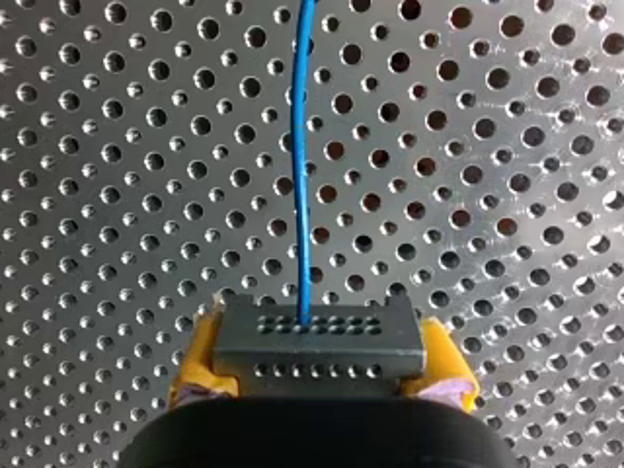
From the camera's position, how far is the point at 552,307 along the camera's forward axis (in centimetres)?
26.9

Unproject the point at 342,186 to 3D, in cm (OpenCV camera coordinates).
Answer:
(1.3, -2.1, 26.2)

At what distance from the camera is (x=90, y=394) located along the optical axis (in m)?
0.316

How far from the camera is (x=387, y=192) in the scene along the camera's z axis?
0.260 metres

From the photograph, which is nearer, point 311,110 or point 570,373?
point 311,110

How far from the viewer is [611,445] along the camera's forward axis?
0.291 m

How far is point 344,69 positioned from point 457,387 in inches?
6.51

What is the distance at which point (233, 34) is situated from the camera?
247 mm

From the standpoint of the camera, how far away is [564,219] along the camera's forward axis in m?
0.255

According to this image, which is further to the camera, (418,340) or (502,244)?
(502,244)

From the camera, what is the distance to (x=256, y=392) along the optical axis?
0.387 ft

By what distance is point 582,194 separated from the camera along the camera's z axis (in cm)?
25.1

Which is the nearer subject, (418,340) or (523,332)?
(418,340)

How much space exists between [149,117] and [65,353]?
136 mm

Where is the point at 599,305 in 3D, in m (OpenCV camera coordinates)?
(0.132, 0.033, 0.269)

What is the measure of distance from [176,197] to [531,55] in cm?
16.4

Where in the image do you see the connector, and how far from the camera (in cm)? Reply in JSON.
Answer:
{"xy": [316, 342], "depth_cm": 11.5}

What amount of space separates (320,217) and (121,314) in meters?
0.115
